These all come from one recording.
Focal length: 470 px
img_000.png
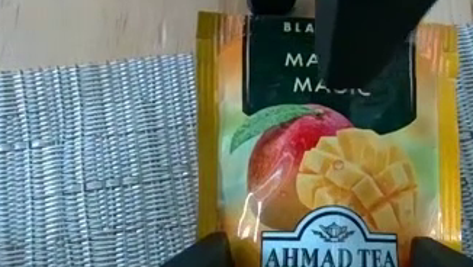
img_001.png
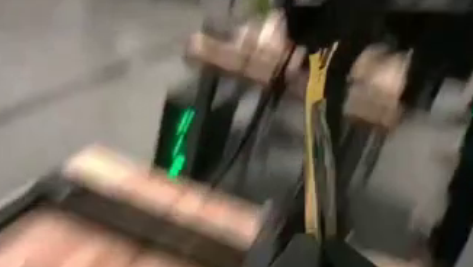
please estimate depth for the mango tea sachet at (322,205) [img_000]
10.2 centimetres.

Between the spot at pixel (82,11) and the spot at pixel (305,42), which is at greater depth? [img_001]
The spot at pixel (82,11).

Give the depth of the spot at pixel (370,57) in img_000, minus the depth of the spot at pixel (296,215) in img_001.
-47.6 centimetres.

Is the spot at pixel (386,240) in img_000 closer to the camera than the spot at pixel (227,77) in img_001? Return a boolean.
True

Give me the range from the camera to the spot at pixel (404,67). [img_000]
11.0 centimetres.

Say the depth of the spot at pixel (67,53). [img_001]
367.5 centimetres.

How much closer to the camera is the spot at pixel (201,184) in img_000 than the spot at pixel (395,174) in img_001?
286.2 centimetres.

